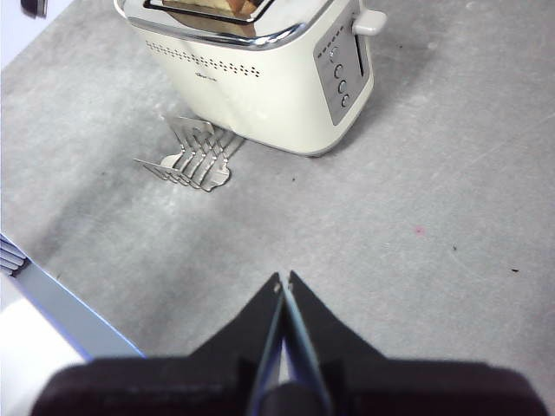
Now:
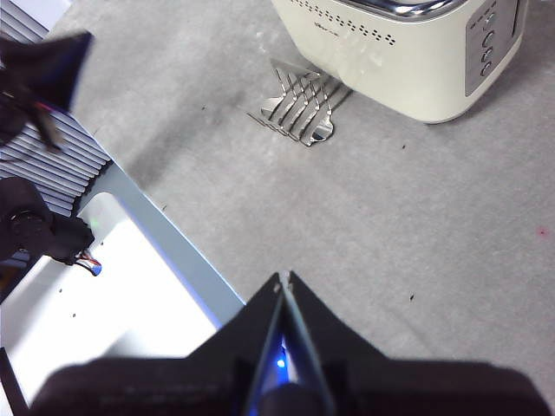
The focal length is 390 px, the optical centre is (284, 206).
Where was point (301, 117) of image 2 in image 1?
[200, 168]
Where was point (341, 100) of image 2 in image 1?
[235, 149]
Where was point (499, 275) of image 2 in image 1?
[390, 275]
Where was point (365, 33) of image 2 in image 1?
[235, 70]
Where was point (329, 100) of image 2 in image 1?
[224, 151]
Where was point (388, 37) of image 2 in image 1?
[253, 70]
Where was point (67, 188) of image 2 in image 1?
out of view
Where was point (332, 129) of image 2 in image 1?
[229, 174]
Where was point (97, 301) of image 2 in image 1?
out of view
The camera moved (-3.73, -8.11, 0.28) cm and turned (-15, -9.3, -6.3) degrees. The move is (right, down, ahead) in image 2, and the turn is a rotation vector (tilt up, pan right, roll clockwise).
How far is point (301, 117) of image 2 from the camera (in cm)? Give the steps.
Same point in image 1: (200, 168)
Lens distortion: small
With the camera's turn undone = (200, 168) rotated by (15, 9.3, 6.3) degrees = (272, 56)
Parallax in y = 56 - 117 = -61 px
Pixels from centre = 56 - 206 = -150 px
Depth = (focal length * move down - pixels from centre * move ahead) / parallax = (390 * (-8.11) - (-150) * 0.28) / (-61) = (-3162.9 - (-42)) / (-61) = -3120.9 / (-61) = 51.2 cm
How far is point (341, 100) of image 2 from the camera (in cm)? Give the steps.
Same point in image 1: (235, 149)
Lens distortion: small
With the camera's turn undone = (235, 149) rotated by (15, 9.3, 6.3) degrees = (310, 37)
Parallax in y = 37 - 100 = -63 px
Pixels from centre = 37 - 206 = -169 px
Depth = (focal length * move down - pixels from centre * move ahead) / parallax = (390 * (-8.11) - (-169) * 0.28) / (-63) = (-3162.9 - (-47.32)) / (-63) = -3115.58 / (-63) = 49.5 cm
